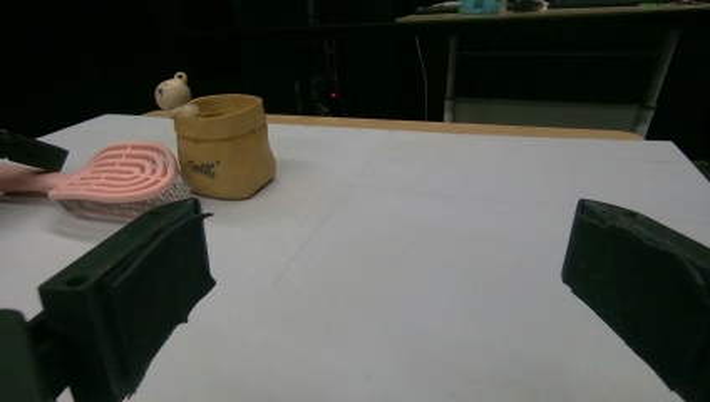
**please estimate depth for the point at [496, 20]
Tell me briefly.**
The point at [496, 20] sits about 1.000 meters away.

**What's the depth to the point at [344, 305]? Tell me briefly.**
0.207 meters or so.

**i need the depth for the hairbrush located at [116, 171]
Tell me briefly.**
Around 0.311 meters.

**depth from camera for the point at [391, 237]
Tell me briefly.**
Maybe 0.260 meters.

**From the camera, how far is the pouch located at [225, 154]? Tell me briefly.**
Estimated at 0.298 meters.

